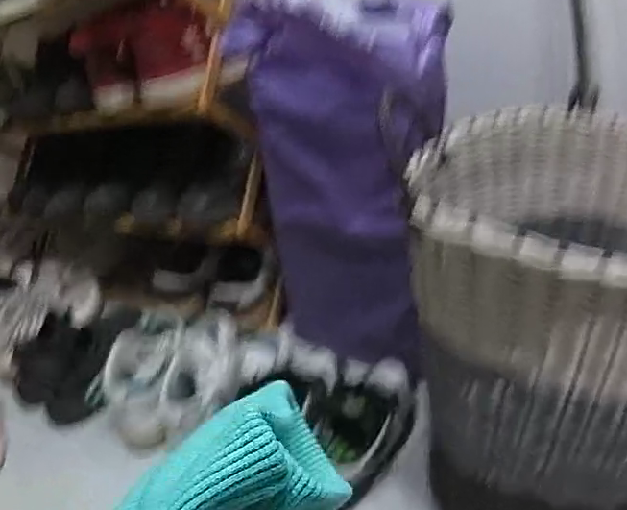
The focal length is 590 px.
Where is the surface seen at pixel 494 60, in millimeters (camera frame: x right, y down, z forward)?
(290, -309, 865)

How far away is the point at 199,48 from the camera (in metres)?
0.821

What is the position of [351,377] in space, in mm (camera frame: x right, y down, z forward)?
(55, 167, 808)

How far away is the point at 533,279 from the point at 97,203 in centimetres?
80.5

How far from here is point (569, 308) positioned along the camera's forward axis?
40.3 centimetres

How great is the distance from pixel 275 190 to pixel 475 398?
43.4cm

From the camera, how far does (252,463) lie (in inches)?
4.28

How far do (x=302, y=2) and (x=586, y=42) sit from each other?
1.331 feet

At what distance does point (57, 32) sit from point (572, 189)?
34.30 inches

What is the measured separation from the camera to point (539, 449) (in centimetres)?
48.8

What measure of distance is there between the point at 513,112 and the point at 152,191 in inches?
23.35

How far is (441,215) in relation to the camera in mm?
459

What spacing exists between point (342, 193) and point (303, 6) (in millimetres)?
242

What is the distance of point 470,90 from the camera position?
906mm

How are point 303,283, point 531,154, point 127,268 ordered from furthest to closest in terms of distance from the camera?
point 127,268
point 303,283
point 531,154

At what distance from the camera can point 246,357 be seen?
0.821m

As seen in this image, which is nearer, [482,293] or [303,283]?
[482,293]

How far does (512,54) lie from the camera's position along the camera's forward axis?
847mm

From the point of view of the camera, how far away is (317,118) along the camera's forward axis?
0.717 metres

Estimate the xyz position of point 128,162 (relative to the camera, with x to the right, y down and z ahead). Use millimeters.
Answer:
(-322, -173, 1023)

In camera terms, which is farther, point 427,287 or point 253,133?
point 253,133

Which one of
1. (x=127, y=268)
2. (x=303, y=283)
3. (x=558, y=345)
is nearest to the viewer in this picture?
(x=558, y=345)
